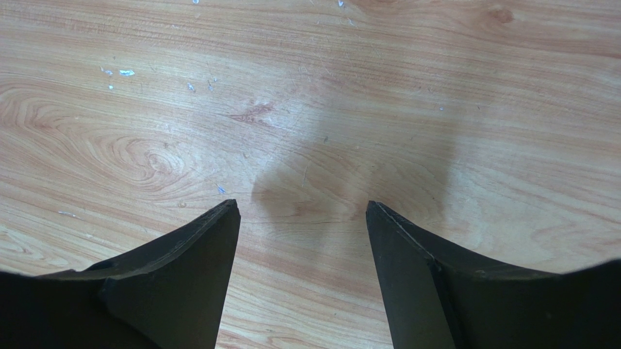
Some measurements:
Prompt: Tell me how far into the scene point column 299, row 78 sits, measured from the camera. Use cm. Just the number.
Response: 14.5

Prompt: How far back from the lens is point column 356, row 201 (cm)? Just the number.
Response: 15.3

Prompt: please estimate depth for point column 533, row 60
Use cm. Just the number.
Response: 12.3

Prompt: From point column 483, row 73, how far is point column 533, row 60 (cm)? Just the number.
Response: 1.8

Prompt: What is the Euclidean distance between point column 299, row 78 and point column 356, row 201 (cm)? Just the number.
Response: 6.5

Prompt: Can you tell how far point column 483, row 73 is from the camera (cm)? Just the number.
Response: 12.8

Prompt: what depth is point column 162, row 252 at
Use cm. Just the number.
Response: 8.5

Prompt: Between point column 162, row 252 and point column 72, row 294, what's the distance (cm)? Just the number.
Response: 3.9

